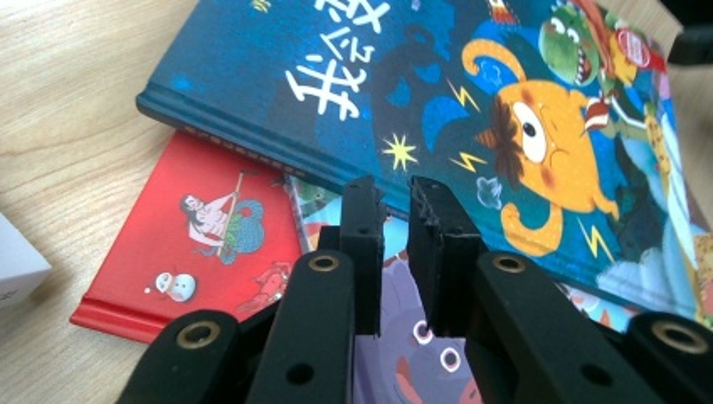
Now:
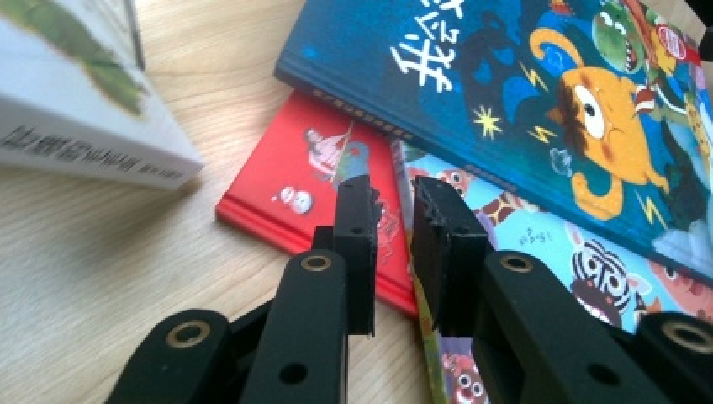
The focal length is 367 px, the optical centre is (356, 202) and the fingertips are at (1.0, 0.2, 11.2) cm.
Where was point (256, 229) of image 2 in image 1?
[127, 332]
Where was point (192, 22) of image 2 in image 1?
[33, 84]
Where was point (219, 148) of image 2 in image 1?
[81, 235]
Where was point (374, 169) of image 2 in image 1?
[270, 229]
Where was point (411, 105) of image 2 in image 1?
[304, 137]
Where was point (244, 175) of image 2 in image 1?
[110, 265]
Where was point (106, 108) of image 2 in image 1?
out of view
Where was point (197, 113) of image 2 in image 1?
[49, 197]
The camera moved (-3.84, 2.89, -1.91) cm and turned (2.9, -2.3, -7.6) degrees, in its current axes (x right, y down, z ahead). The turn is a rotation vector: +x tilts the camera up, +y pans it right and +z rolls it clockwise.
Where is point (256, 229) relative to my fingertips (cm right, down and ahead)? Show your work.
Match in image 1: (127, 332)
Lens distortion: small
With the camera's turn undone = (127, 332) rotated by (-2.9, 2.3, 7.6) degrees = (127, 319)
Parallax in x = 127 − 256 = -129 px
Pixels from centre = 127 − 356 = -229 px
Depth = (focal length × move right − pixels from centre × move ahead) ÷ parallax = (367 × (-3.84) − (-229) × (-1.91)) ÷ (-129) = (-1409.28 − 437.39) ÷ (-129) = -1846.67 ÷ (-129) = 14.3 cm
Right of the camera = (x − centre x) × depth ÷ focal length = (256 − 356) × 14.3 ÷ 367 = -3.9 cm
Down from the camera = (y − centre y) × depth ÷ focal length = (229 − 202) × 14.3 ÷ 367 = 1.1 cm
From the fingertips = (right, down, depth) − fingertips = (-3.9, 1.1, 14.3) − (1.0, 0.2, 11.2) = (-4.9, 0.9, 3.1) cm
Would the fingertips close on that exact spot? no
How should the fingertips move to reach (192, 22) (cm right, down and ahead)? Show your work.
Match in image 1: (33, 84)
Lens distortion: small
With the camera's turn undone = (33, 84) rotated by (-2.9, 2.3, 7.6) degrees = (79, 69)
Parallax in x = 79 − 192 = -113 px
Pixels from centre = 79 − 356 = -277 px
Depth = (focal length × move right − pixels from centre × move ahead) ÷ parallax = (367 × (-3.84) − (-277) × (-1.91)) ÷ (-113) = (-1409.28 − 529.07) ÷ (-113) = -1938.35 ÷ (-113) = 17.2 cm
Right of the camera = (x − centre x) × depth ÷ focal length = (192 − 356) × 17.2 ÷ 367 = -7.7 cm
Down from the camera = (y − centre y) × depth ÷ focal length = (22 − 202) × 17.2 ÷ 367 = -8.4 cm
From the fingertips = (right, down, depth) − fingertips = (-7.7, -8.4, 17.2) − (1.0, 0.2, 11.2) = (-8.7, -8.6, 6.0) cm
Would the fingertips close on that exact spot? no
